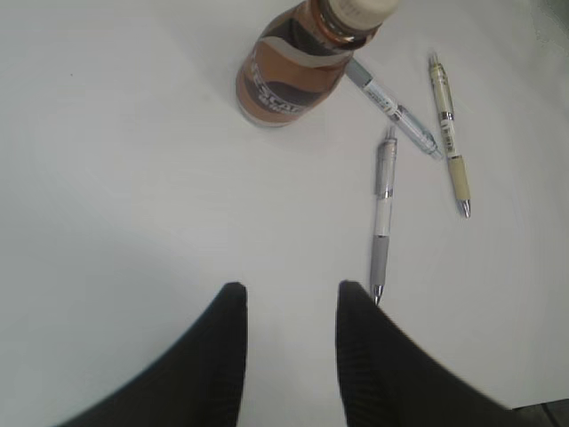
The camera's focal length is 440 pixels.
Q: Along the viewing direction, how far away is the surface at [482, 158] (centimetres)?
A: 41.2 centimeters
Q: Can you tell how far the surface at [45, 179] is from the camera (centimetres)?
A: 28.9 centimeters
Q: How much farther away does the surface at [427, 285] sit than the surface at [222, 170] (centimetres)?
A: 5.1 centimeters
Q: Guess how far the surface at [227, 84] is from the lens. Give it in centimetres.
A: 33.6 centimeters
